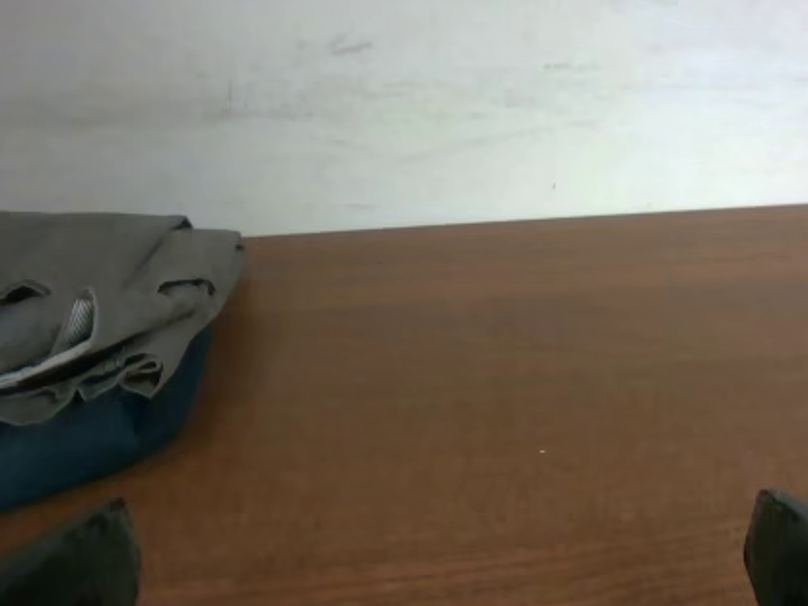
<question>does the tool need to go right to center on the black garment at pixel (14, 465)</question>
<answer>No</answer>
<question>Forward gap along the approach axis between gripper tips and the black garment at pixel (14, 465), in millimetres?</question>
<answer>164</answer>
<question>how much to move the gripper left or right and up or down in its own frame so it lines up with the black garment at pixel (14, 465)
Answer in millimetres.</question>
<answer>left 208, down 129</answer>
